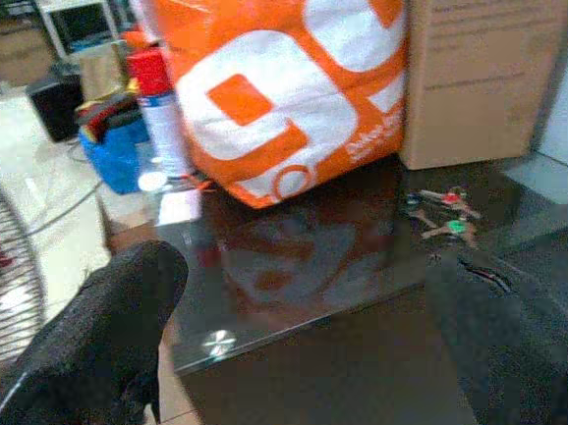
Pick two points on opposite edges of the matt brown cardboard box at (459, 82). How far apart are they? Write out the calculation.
Physical span ≈ 18.1 cm
Opposite edges: (408, 79), (547, 88)
Span in pixels = √((547 − 408)² + (88 − 79)²) = 139 px
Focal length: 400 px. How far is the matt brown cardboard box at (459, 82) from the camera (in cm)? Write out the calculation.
Distance = focal length × physical span ÷ span in pixels = 400 × 18.1 ÷ 139 = 52.1 cm
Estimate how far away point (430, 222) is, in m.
0.473
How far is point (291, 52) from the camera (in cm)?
43.7
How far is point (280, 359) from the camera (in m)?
0.398
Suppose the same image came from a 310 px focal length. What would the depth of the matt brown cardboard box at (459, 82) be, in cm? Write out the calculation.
Distance = focal length × physical span ÷ span in pixels = 310 × 18.1 ÷ 139 = 40.4 cm
